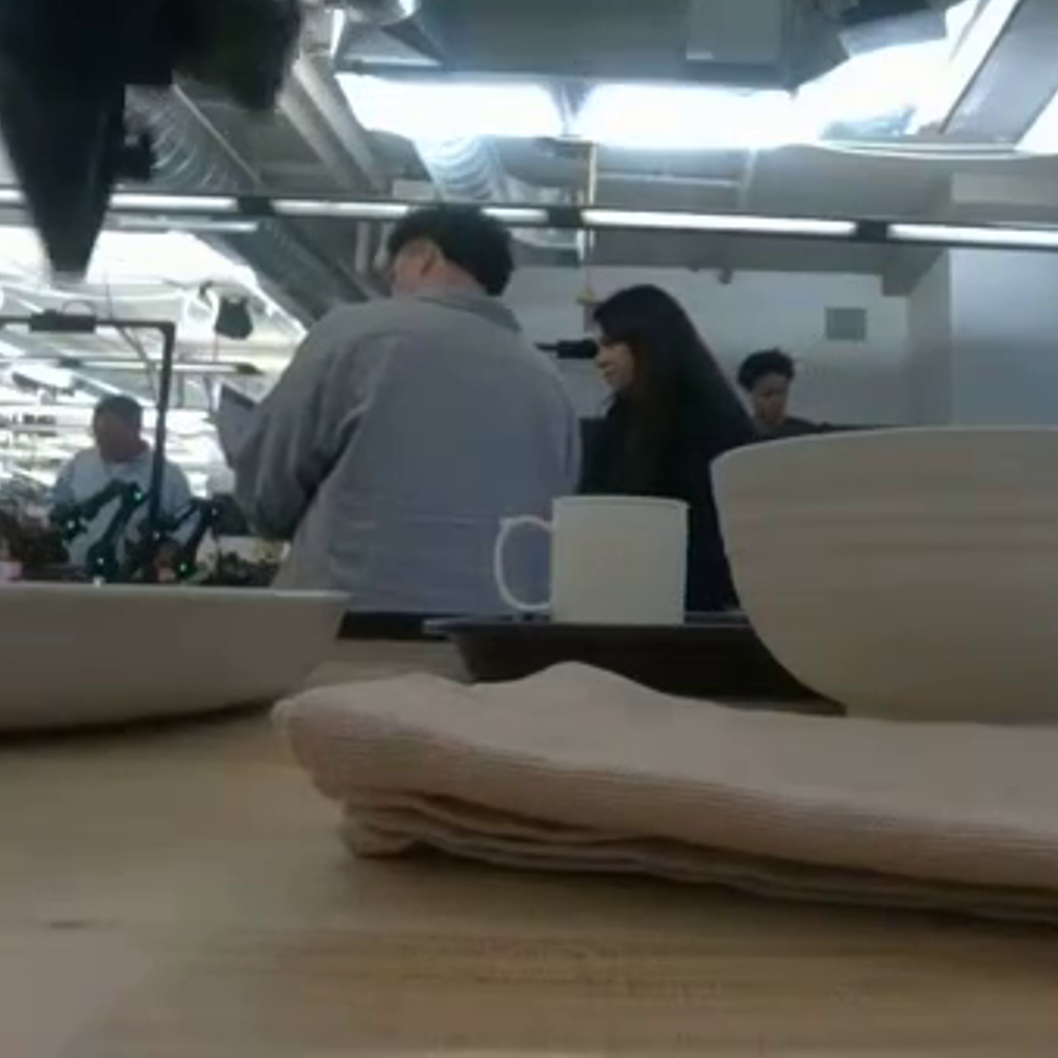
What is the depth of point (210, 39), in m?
0.415
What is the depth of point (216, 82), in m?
0.443
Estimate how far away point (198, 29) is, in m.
0.411
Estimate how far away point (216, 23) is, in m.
0.409
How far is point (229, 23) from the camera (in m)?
0.412
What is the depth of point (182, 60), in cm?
43.4
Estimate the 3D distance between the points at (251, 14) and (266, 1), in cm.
0.9
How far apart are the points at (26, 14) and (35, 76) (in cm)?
2.4
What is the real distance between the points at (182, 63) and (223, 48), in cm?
3.1
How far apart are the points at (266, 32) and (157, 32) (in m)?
0.052
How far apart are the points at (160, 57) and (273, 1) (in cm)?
5.9
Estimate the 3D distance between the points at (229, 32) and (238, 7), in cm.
1.2
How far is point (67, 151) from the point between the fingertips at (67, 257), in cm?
4.3
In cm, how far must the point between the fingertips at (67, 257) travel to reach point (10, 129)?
4.9
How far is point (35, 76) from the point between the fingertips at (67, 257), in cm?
6.5
